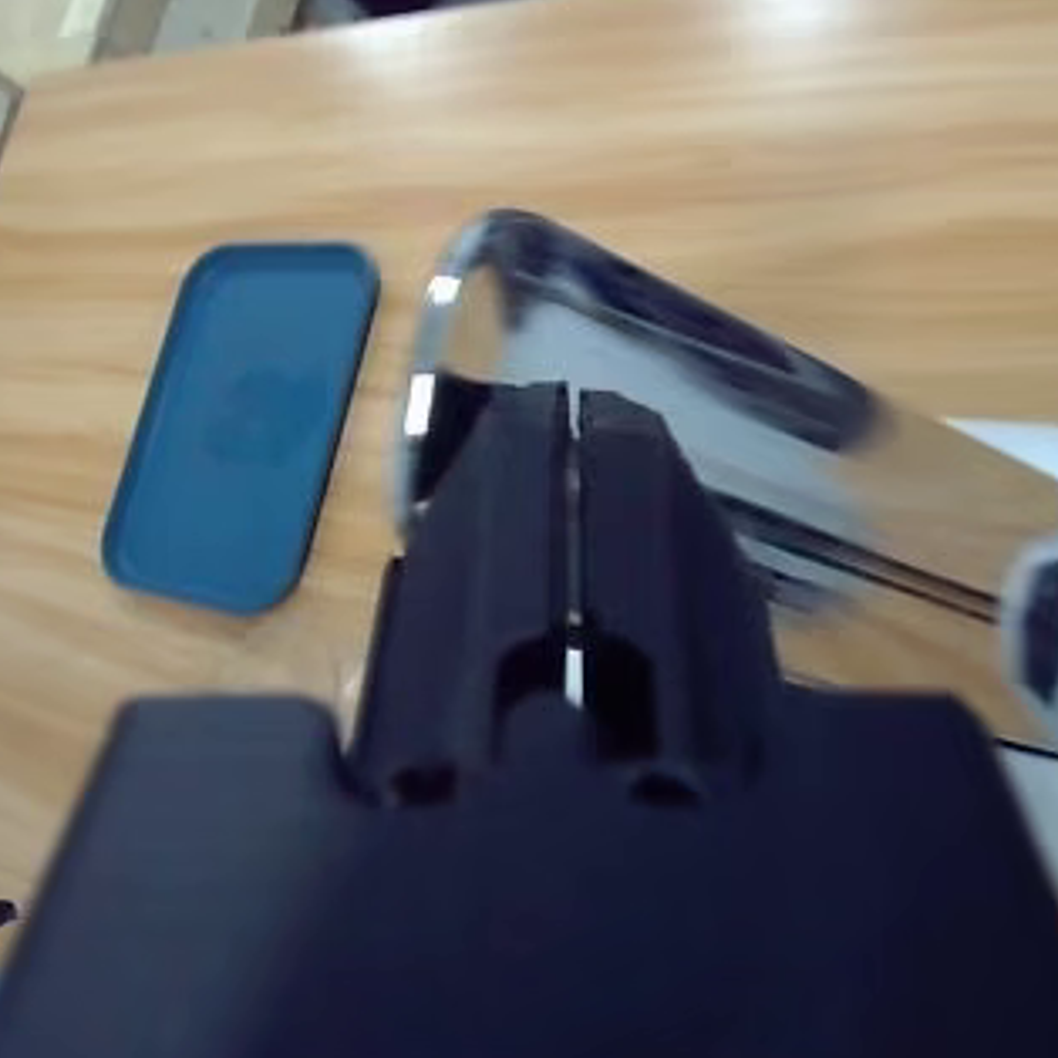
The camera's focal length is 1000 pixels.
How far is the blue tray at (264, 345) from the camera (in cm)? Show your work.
Real size ≈ 23.1 cm
Opposite edges: (188, 601), (289, 248)
Apparent size = √((289 - 188)² + (601 - 248)²) = 367 px
Distance = focal length × real size / apparent size = 1000 × 23.1 / 367 = 62.9 cm
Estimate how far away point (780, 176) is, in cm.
49.5
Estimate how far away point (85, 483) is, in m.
0.681
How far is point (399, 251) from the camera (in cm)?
60.3
